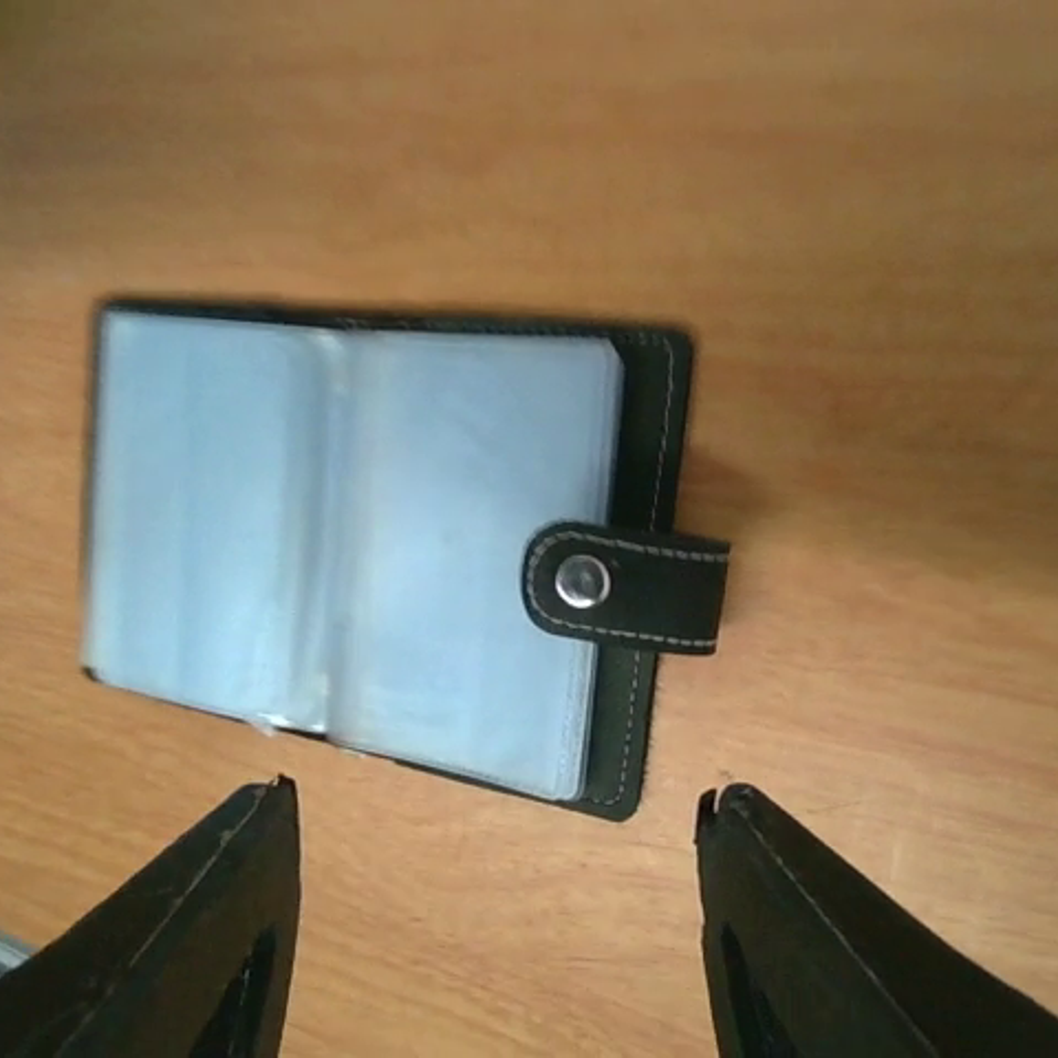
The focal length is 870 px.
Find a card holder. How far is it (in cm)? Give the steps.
Location: (437, 463)
Opposite edges: (393, 757), (418, 317)
Apparent size = sqrt((418 - 393)**2 + (757 - 317)**2) = 441 px
Actual size ~ 10.0 cm
Distance from the camera = focal length * actual size / apparent size = 870 * 10.0 / 441 = 19.7 cm
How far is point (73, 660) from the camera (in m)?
0.246
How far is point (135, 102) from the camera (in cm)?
21.9
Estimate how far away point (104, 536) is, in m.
0.223
